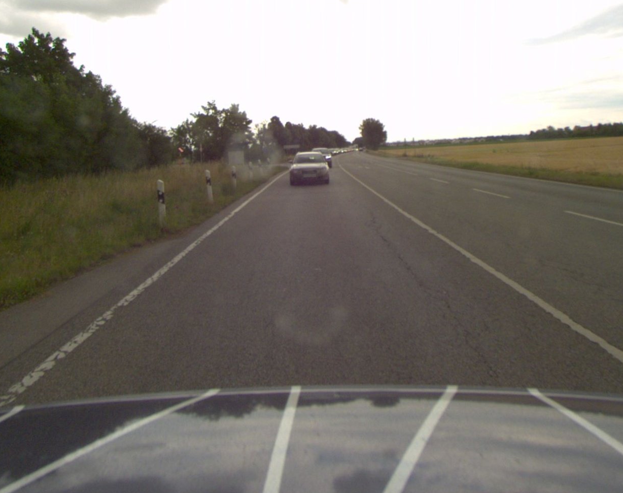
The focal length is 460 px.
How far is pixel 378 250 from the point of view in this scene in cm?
765

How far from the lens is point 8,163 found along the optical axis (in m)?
18.7

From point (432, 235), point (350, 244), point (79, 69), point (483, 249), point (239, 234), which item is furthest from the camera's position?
point (79, 69)

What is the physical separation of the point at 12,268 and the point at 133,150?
2728 cm

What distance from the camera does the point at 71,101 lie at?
26062mm

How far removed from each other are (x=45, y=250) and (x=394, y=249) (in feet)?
20.8

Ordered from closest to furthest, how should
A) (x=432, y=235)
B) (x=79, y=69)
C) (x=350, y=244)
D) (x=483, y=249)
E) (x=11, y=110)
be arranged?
(x=483, y=249) < (x=350, y=244) < (x=432, y=235) < (x=11, y=110) < (x=79, y=69)

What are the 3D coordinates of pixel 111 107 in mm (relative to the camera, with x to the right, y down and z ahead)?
(-13067, -8998, 28667)

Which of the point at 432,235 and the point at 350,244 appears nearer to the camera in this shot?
the point at 350,244

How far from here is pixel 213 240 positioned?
29.5 feet

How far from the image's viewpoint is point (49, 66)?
1318 inches

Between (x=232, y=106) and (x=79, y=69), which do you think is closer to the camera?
(x=79, y=69)

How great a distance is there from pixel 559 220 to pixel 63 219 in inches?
437

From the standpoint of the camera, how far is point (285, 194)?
1727 centimetres

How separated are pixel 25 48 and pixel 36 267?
127ft

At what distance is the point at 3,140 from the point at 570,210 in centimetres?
2076

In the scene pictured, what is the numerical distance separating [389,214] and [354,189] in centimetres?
694

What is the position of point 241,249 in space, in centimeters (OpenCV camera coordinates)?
(-122, 2, 808)

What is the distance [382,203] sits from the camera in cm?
1365

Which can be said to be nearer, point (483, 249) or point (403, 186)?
point (483, 249)

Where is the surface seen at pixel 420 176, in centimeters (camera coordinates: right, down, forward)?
(569, -367, 2413)

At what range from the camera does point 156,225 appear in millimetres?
9353

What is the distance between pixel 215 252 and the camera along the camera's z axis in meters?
7.91
